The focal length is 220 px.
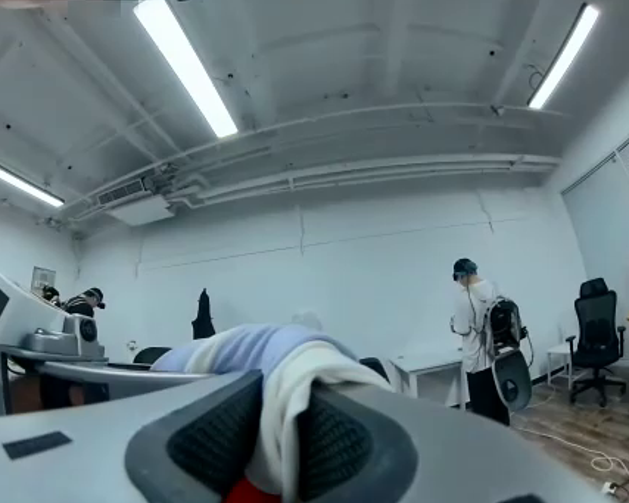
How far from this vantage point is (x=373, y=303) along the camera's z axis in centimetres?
230.9

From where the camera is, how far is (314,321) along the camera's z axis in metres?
2.18

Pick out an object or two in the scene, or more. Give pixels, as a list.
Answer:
- backpack (505,322)

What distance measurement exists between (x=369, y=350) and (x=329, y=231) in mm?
1365

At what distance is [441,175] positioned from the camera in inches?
106.78

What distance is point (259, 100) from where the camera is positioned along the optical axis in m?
2.00

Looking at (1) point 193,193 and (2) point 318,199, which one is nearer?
(1) point 193,193

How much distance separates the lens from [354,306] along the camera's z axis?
91.03 inches

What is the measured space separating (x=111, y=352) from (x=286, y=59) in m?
4.33

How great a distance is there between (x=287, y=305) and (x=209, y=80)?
6.994ft

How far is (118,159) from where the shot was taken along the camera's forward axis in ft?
6.80

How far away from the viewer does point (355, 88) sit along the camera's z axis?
7.394 ft

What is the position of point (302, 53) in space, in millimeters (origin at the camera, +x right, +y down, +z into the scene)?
(-52, -1934, 1761)

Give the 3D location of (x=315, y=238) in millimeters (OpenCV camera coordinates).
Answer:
(19, -144, 2556)

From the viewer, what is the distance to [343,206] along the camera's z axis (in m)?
2.65

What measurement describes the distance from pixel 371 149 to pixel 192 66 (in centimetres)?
222.5

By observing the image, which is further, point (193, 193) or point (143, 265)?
point (143, 265)
